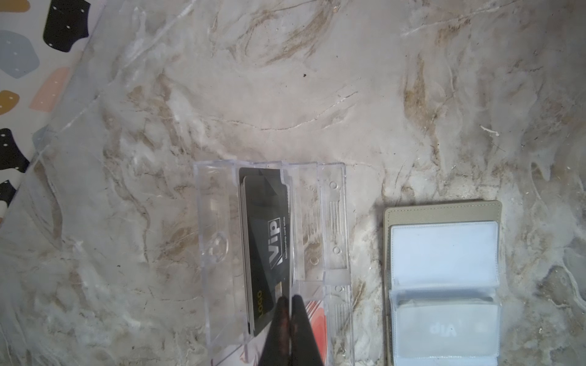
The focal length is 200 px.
How far back from the surface at [273, 249] is the surface at [447, 120] along the optical axis in cm? Number only.
Answer: 6.5
Looking at this photo, what's the depth of the surface at [461, 346] in cm? Number only.
Answer: 20.0
I'm trying to tell which is farther from the camera, the surface at [162, 28] or the surface at [295, 307].
Answer: surface at [162, 28]
Distance of the surface at [342, 348] relative to the surface at [447, 120] in cm? Number only.
Answer: 23.4
What is the distance between the camera and the surface at [396, 174] in cm? Number only.
Answer: 20.1
Kindly provide the distance between the surface at [461, 346] and the surface at [295, 307]. Answer in cm. Number only.
Answer: 22.4
What's the camera depth reading for the surface at [342, 348] in cm? Number only.
Answer: 21.0
